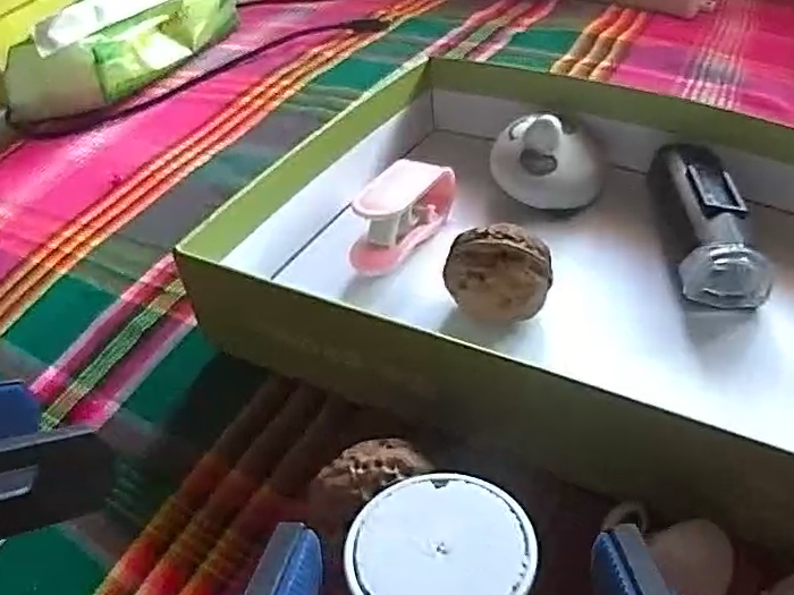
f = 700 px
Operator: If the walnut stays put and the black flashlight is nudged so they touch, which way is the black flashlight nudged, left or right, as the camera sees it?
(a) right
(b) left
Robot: (b) left
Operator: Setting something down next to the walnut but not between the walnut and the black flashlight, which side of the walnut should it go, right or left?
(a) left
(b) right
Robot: (a) left
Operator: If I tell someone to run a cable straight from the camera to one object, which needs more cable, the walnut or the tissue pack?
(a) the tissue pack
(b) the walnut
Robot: (a) the tissue pack
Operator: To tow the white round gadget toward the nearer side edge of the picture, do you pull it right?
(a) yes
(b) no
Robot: (a) yes
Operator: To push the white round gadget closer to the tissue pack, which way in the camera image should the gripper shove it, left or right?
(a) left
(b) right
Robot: (a) left
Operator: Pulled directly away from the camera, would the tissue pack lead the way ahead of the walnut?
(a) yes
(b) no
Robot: (a) yes
